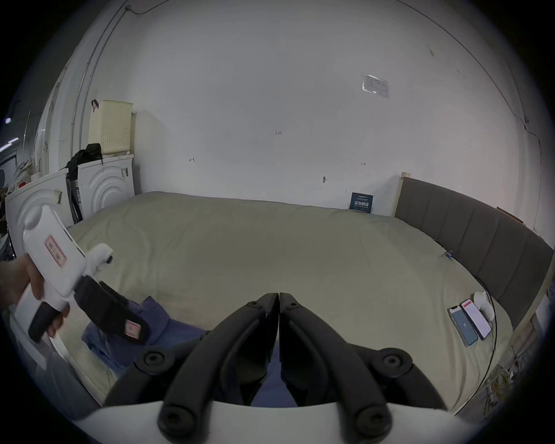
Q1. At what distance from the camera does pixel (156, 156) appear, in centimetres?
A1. I'd estimate 105.9 cm.

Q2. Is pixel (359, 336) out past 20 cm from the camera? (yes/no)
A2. yes

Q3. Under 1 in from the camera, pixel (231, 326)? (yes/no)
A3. no

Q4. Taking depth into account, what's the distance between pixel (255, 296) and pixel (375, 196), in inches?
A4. I get 44.6 in.

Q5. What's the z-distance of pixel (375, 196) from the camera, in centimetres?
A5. Its depth is about 107.3 cm.

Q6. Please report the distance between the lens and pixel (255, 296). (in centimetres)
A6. I'd estimate 33.1 cm.

